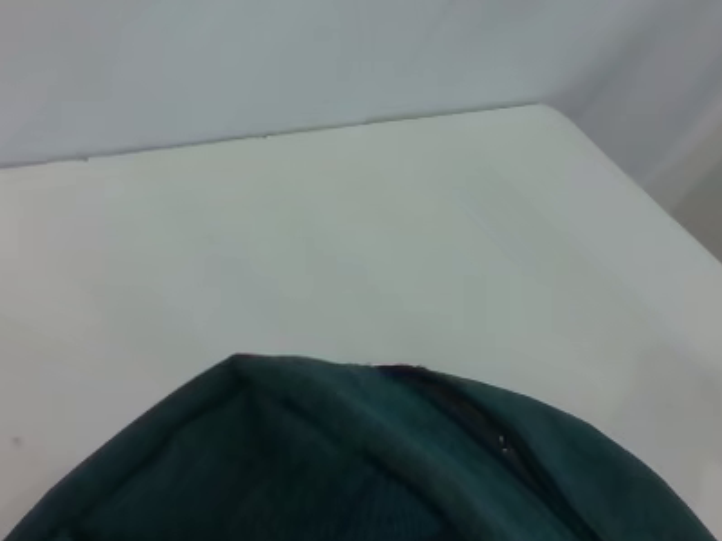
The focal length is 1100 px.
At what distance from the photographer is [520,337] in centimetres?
63.0

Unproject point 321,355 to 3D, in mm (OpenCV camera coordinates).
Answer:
(-19, 40, 517)

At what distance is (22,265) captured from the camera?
0.450 metres

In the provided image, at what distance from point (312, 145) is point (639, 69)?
445 mm

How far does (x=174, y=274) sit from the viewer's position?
0.499 meters

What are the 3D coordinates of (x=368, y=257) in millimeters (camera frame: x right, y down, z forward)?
(4, -7, 599)

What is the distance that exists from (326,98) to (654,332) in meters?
0.271

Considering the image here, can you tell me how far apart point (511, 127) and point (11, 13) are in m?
0.494

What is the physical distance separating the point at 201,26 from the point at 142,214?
9.3cm

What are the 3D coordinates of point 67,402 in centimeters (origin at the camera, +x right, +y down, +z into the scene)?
(-11.0, 5.0, 41.2)

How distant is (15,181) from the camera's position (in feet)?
1.582

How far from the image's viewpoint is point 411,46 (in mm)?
649

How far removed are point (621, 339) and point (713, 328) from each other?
0.403 ft

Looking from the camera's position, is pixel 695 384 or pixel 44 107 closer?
pixel 44 107

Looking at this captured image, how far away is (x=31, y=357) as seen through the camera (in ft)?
1.371

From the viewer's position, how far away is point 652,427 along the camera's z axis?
0.641 meters

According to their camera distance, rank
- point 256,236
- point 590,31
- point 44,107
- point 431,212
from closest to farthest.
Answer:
1. point 44,107
2. point 256,236
3. point 431,212
4. point 590,31

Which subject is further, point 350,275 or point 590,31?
point 590,31

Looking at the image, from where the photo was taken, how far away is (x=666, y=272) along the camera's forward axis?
0.808 metres

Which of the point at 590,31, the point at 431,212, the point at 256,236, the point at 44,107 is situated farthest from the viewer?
the point at 590,31

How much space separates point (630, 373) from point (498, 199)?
146 millimetres

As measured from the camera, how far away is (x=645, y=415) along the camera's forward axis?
64.6 centimetres

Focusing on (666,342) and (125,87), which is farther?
(666,342)
